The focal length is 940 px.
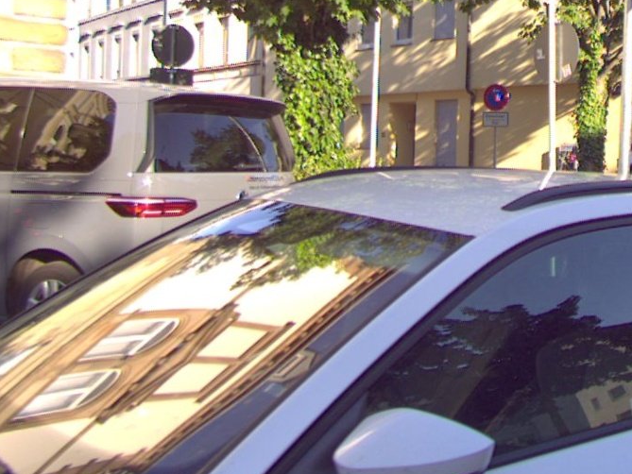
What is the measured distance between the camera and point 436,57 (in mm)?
24714

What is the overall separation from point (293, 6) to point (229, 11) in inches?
95.4

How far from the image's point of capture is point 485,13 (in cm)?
2288

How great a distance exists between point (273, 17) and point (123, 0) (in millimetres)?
37849

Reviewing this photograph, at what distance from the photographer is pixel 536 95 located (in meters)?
21.6

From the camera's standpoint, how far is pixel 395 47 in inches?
1041

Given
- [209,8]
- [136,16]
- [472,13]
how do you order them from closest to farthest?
[209,8], [472,13], [136,16]

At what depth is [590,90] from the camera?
53.8ft

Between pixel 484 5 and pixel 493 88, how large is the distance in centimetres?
360

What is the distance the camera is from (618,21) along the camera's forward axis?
16783 millimetres

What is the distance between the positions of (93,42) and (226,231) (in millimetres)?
50257

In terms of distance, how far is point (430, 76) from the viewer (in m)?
25.0

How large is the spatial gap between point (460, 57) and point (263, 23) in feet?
43.9

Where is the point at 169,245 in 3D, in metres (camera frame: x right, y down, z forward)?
(-0.34, 0.02, 2.40)

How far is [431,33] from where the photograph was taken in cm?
2491

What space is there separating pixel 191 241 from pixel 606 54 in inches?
728

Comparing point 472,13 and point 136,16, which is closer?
point 472,13

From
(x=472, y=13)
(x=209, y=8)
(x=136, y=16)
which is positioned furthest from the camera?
(x=136, y=16)

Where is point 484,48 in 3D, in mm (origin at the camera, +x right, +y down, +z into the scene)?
(4195, -4530, 22942)

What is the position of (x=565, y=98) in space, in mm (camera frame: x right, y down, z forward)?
(5676, -3045, 20763)

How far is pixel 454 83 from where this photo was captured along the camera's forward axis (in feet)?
78.8
